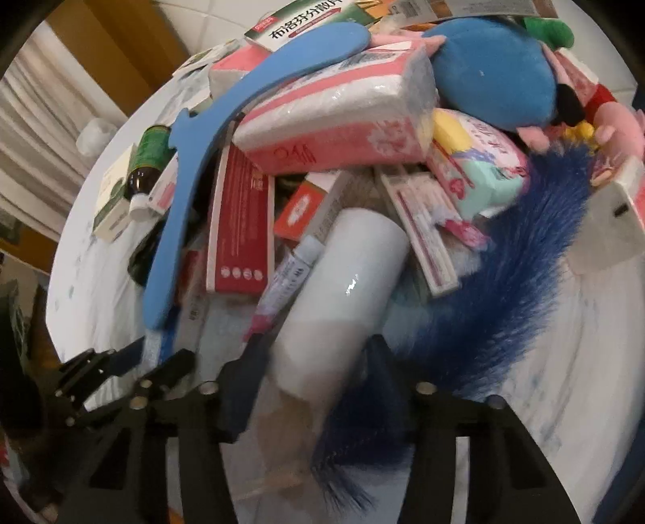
sensor-to-point at column 242, row 401 distance (inches): 3
the point at column 450, row 287 range from camera (inches): 5
the point at column 145, row 260 depth (from camera) (inches): 7
